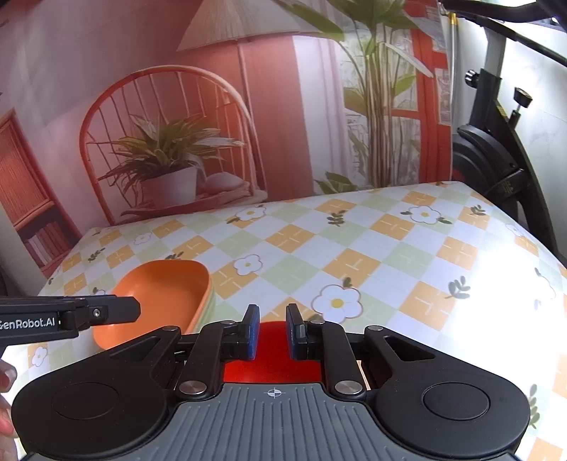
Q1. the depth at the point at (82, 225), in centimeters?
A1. 61.0

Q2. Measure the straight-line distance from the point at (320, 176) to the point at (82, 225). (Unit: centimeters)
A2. 66.5

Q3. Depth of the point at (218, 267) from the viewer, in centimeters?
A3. 38.7

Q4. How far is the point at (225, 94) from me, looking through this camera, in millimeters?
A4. 480

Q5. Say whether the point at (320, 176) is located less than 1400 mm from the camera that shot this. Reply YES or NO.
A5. YES

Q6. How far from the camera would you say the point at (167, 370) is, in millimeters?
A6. 69

